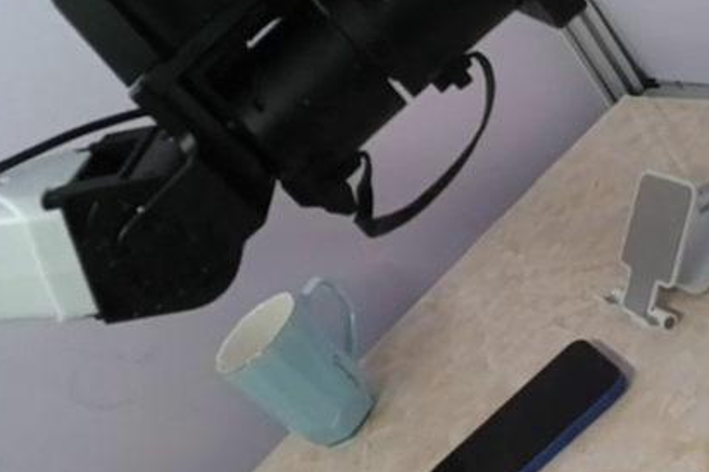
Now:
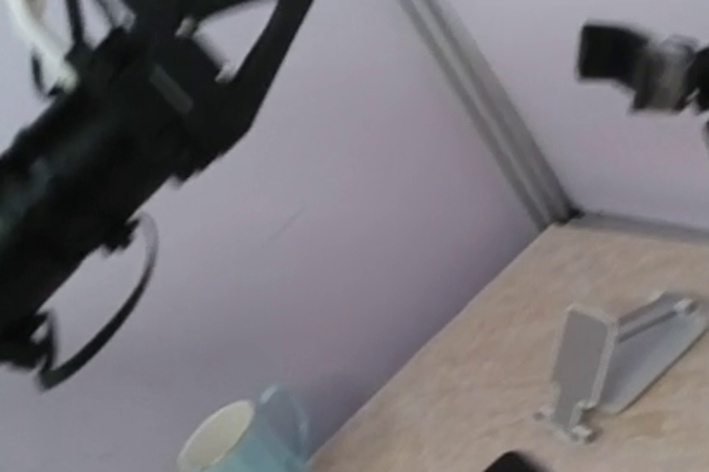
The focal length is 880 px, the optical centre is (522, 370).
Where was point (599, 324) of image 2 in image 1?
[680, 187]
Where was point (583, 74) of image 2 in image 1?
out of view
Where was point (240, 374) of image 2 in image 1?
[286, 267]
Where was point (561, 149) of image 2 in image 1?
[633, 9]
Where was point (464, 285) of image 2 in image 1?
[530, 164]
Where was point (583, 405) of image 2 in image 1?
[663, 285]
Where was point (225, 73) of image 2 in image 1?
moved
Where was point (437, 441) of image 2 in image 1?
[499, 332]
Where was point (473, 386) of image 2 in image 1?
[539, 271]
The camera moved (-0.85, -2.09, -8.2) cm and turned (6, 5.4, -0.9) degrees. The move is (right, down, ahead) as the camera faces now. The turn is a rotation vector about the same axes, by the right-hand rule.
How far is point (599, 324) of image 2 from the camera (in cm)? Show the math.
Same point in image 1: (680, 187)
Lens distortion: small
With the camera's turn undone = (680, 187) rotated by (-6, -5.4, 0.9) degrees = (596, 285)
Parallax in y = 285 − 324 = -39 px
Pixels from centre = 285 − 370 = -85 px
Depth = (focal length × move down − pixels from centre × move ahead) ÷ parallax = (880 × (-2.09) − (-85) × (-8.2)) ÷ (-39) = (-1839.2 − 697) ÷ (-39) = -2536.2 ÷ (-39) = 65.0 cm
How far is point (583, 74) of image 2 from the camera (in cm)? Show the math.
Same point in image 1: out of view, so can't triangulate
Depth by eye ≈ 40.6 cm
